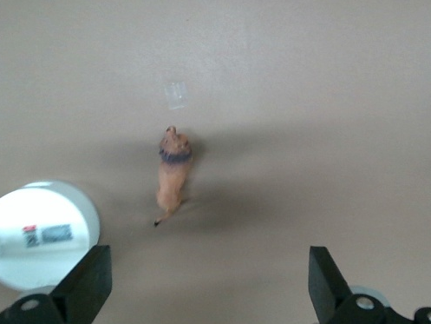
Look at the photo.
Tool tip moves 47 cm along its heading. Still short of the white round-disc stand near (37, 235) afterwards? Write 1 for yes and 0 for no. 0
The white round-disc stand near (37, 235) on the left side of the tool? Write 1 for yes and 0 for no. 1
